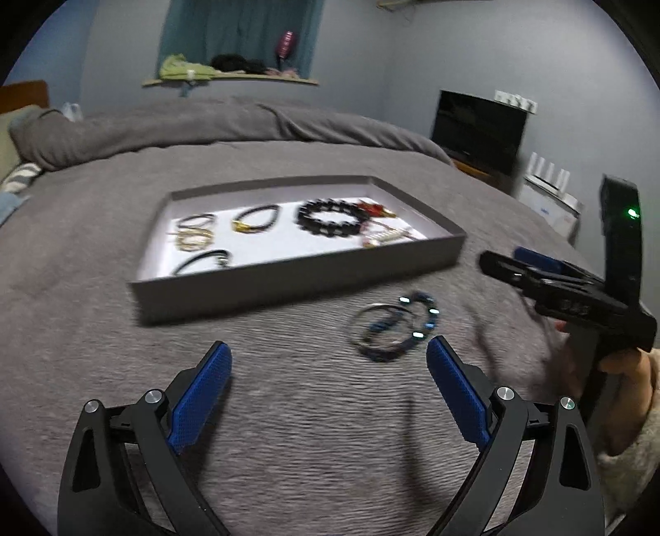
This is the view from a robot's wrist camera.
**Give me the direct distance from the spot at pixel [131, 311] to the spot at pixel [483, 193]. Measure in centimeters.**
My estimate is 75.7 cm.

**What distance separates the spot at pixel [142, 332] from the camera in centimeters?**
12.7 cm or so.

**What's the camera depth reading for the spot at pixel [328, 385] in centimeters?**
Roughly 12.6 cm from the viewpoint.

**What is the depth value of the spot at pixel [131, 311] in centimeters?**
13.9 cm, roughly.

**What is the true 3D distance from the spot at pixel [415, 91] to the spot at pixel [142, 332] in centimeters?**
I'd say 253.4 cm.

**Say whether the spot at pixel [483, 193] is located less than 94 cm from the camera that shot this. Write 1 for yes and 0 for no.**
1

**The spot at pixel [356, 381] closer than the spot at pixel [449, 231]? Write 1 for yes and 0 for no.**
1

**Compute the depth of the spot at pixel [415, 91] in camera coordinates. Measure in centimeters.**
Its depth is about 179.0 cm.

